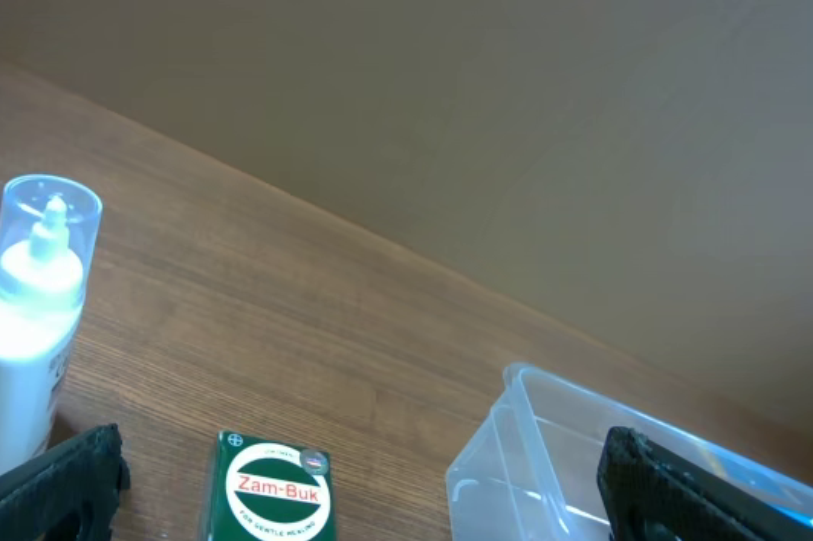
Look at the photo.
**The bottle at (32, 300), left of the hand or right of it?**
Left.

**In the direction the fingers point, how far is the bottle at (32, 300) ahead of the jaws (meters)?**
Approx. 0.067m.

